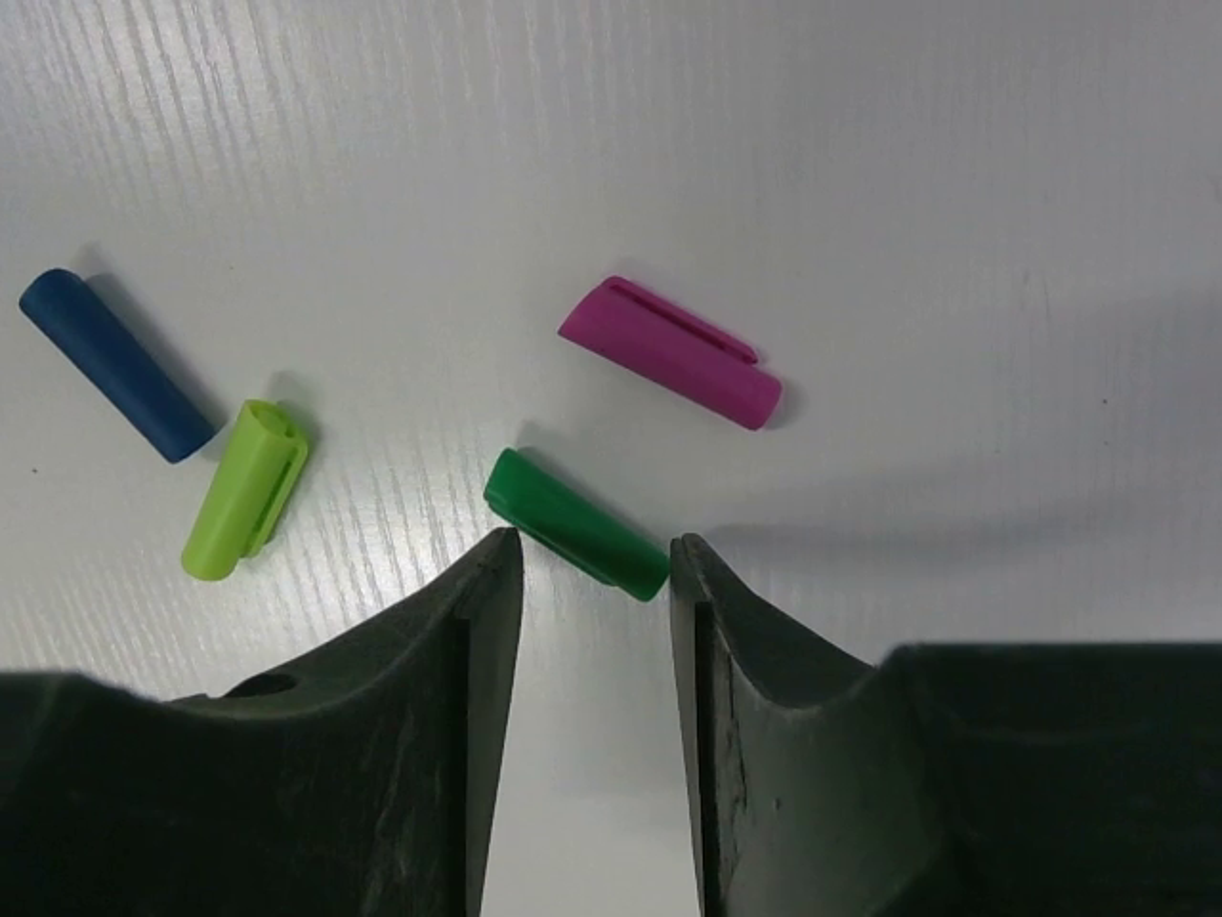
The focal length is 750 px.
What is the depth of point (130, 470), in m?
0.163
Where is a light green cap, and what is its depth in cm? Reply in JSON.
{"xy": [245, 488], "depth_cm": 15.3}
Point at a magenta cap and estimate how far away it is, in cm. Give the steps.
Position in the image: (669, 354)
Endpoints: (581, 301), (780, 400)
Size in the image = sqrt((780 - 581)^2 + (400 - 301)^2) = 222 px
Real size ≈ 4.1 cm
Distance = focal length * real size / size in the image = 750 * 4.1 / 222 = 13.9 cm
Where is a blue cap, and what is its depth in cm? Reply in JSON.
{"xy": [115, 363], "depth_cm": 14.7}
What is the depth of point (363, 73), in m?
0.134
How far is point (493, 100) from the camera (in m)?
0.133
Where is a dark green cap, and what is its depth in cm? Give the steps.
Position in the image: (573, 522)
Endpoints: (491, 471), (661, 584)
Size in the image = sqrt((661 - 491)^2 + (584 - 471)^2) = 204 px
Real size ≈ 4.2 cm
Distance = focal length * real size / size in the image = 750 * 4.2 / 204 = 15.4 cm
